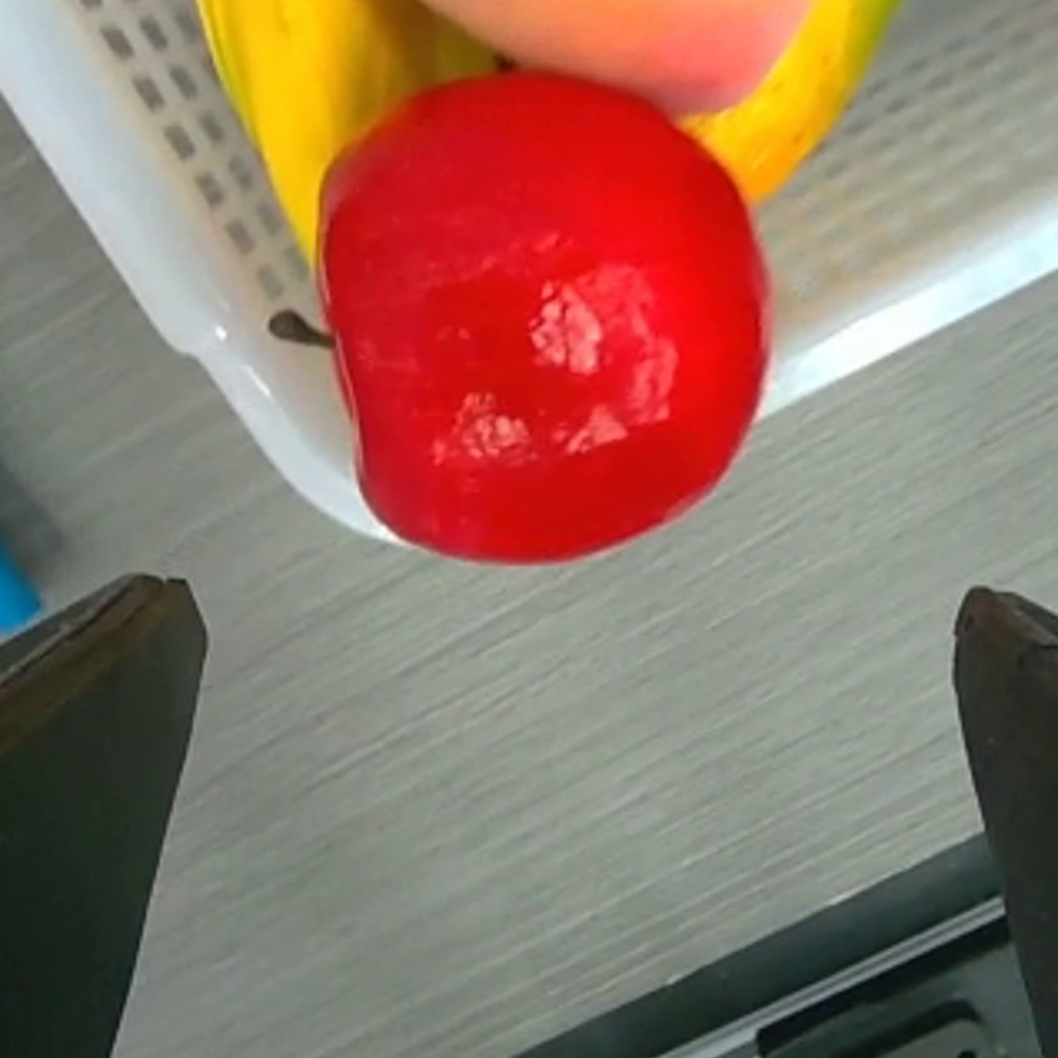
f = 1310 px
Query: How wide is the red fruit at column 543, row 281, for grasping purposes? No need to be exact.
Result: From the image, the width of the red fruit at column 543, row 281 is estimated at 64 mm.
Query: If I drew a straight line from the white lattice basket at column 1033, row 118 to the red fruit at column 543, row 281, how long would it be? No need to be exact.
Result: The straight-line distance between the white lattice basket at column 1033, row 118 and the red fruit at column 543, row 281 is 136 mm.
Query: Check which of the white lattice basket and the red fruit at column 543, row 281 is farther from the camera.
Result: Of the white lattice basket and the red fruit at column 543, row 281, the one sitting further away is the white lattice basket.
